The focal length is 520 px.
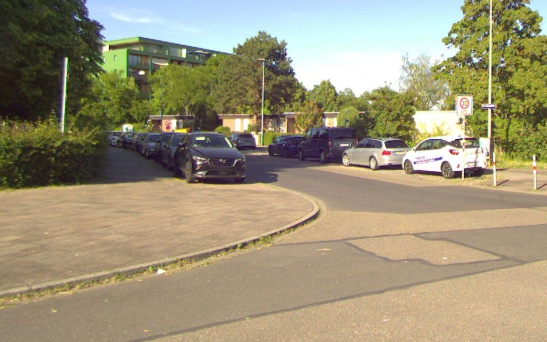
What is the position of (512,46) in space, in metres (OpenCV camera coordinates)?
(11.63, -5.79, 24.09)

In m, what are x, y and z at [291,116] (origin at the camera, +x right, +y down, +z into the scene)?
(2.25, -6.25, 61.67)

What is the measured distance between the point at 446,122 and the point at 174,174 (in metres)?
19.0

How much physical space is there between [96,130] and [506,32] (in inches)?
783

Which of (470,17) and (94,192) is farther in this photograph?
(470,17)

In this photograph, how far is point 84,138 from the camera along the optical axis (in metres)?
15.1

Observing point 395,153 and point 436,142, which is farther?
point 395,153

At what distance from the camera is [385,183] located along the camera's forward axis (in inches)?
603

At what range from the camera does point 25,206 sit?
969 centimetres

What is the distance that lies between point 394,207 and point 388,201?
815 mm

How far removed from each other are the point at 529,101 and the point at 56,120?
792 inches

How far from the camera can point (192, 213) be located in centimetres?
905

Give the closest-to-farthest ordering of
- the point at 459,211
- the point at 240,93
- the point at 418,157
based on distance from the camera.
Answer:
1. the point at 459,211
2. the point at 418,157
3. the point at 240,93

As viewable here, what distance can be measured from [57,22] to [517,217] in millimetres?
14469

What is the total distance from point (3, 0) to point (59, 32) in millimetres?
1536

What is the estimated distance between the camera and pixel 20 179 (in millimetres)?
13129

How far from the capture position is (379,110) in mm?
32247

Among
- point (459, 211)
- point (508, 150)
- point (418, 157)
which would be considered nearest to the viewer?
point (459, 211)

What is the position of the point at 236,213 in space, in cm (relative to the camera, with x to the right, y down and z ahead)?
(-58, 68, 899)

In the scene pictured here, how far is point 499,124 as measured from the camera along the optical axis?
25.8 metres

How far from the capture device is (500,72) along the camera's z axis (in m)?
25.3

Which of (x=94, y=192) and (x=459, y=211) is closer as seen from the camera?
(x=459, y=211)

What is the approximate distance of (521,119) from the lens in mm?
24786
